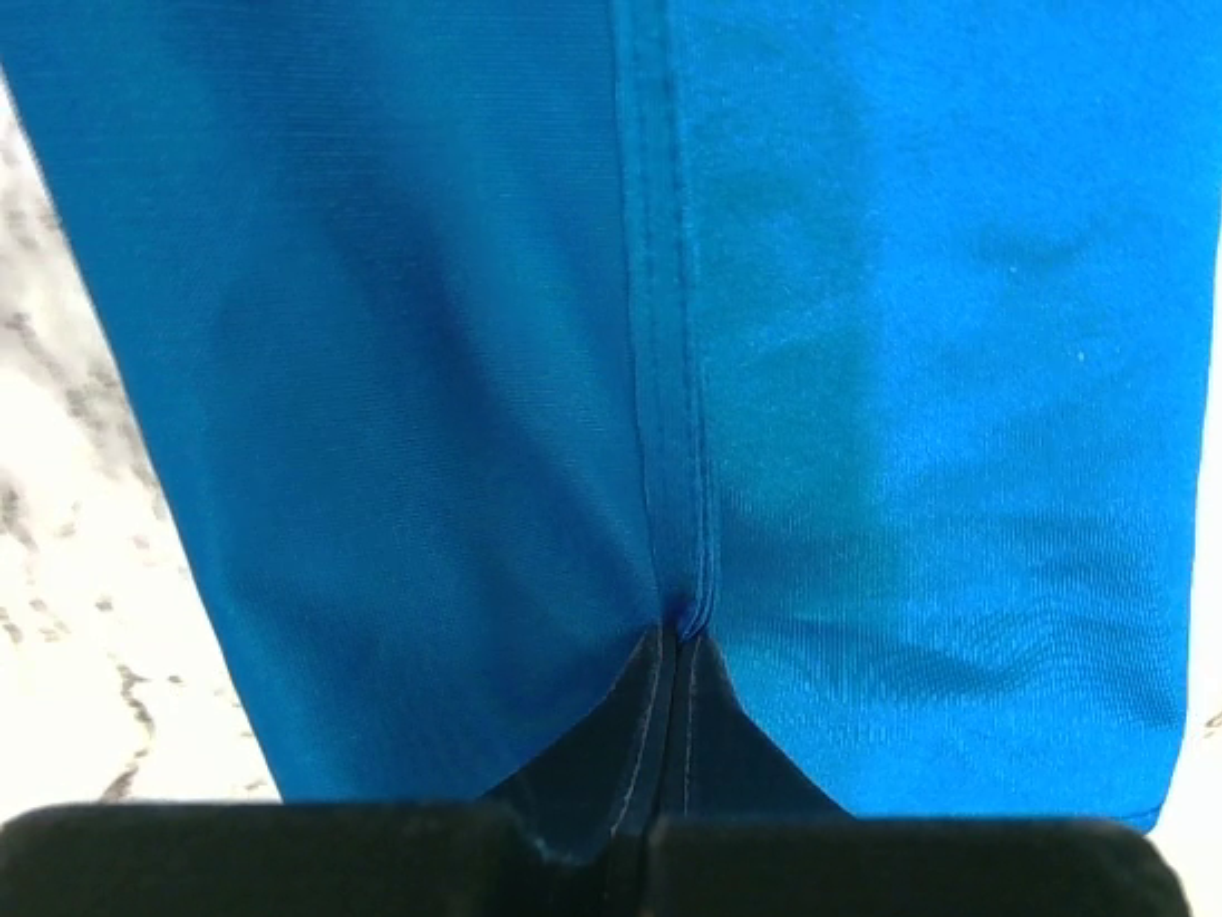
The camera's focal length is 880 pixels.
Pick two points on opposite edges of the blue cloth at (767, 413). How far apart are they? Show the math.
Physical size ~ 16.8 cm
Opposite edges: (137, 413), (1200, 413)
Size in pixels = 1200 - 137 = 1063 px
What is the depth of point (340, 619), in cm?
13.4
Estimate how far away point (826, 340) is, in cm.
13.4
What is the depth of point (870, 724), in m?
0.16
